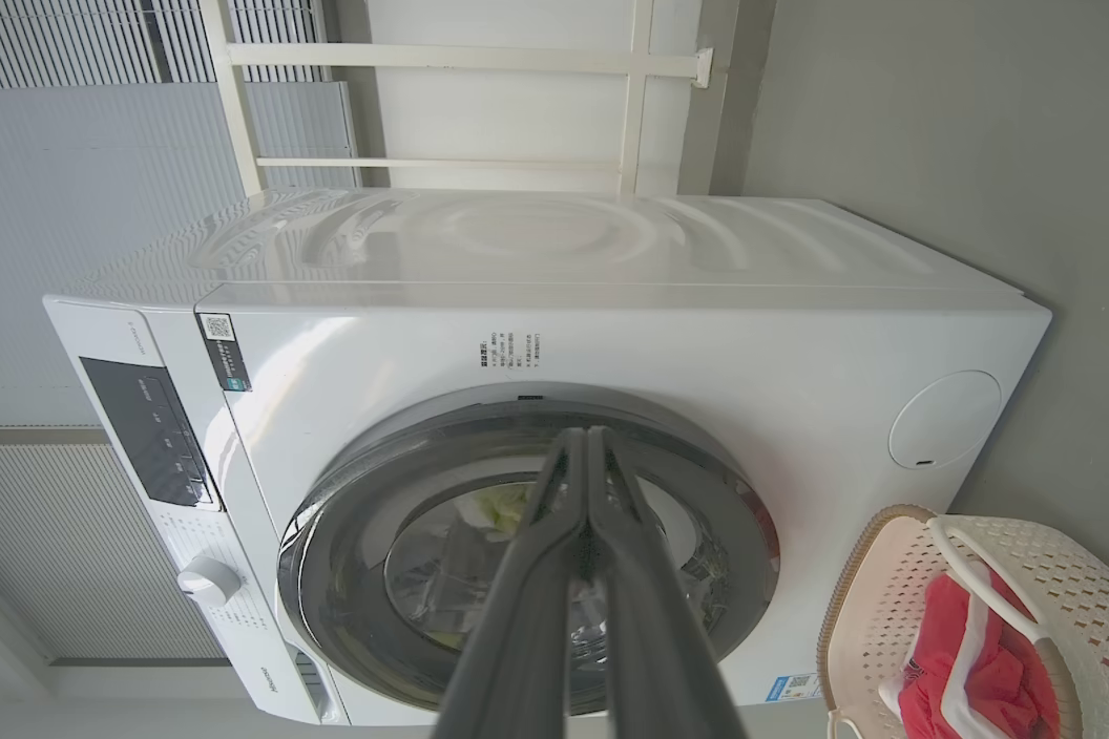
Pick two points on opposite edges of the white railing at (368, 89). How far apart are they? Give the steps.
Actual size ≈ 74.2 cm
Edge pixels: (218, 89), (644, 89)
Size in the image = 644 - 218 = 426 px
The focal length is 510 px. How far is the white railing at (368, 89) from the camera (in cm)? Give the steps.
Distance from the camera = focal length · actual size / size in the image = 510 · 74.2 / 426 = 88.8 cm
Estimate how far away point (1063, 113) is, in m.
0.415
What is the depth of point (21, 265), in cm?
106.7
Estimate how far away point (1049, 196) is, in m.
0.429
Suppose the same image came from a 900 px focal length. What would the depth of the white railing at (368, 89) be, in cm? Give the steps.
Distance from the camera = focal length · actual size / size in the image = 900 · 74.2 / 426 = 156.8 cm
